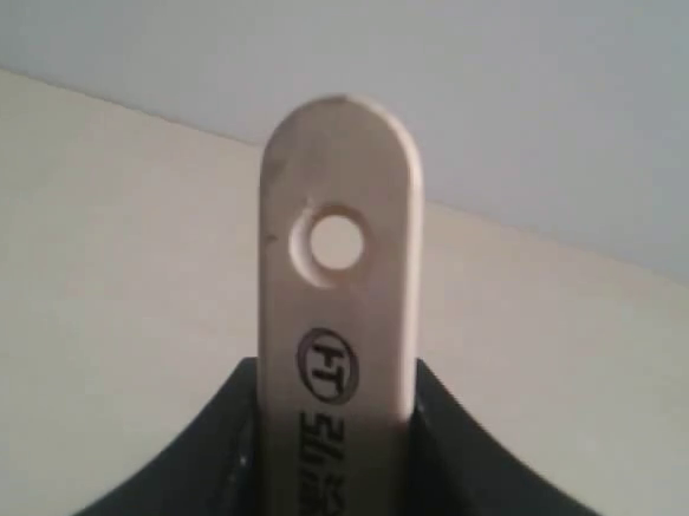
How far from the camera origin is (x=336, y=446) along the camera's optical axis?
91mm

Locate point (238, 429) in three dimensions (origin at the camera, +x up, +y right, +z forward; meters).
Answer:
(-0.026, -0.016, 0.088)

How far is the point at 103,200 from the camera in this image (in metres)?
0.363

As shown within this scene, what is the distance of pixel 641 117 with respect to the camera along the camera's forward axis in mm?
400

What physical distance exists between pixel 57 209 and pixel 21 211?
0.74 inches

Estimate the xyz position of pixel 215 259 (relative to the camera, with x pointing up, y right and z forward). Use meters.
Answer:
(-0.001, -0.081, 0.366)

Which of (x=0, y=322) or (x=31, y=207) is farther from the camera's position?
(x=31, y=207)

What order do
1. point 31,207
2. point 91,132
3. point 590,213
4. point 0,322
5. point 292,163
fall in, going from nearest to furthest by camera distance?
point 292,163, point 0,322, point 31,207, point 91,132, point 590,213

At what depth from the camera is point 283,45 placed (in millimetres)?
374

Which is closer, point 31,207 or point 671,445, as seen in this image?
point 31,207

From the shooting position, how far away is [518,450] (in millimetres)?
366

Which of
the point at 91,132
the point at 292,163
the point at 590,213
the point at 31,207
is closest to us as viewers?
the point at 292,163

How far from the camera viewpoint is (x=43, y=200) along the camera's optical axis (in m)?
0.349

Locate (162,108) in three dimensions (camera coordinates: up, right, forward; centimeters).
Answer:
(10.9, -13.3, 41.9)

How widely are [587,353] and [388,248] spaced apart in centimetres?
39.3

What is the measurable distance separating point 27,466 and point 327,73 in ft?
0.928

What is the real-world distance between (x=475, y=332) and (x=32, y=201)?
0.296 m

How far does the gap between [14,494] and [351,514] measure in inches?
9.04

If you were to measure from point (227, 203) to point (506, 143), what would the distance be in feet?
0.670

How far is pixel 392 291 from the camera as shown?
3.45 inches

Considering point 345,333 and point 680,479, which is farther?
point 680,479

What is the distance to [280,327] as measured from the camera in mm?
90

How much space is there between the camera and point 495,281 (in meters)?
0.442
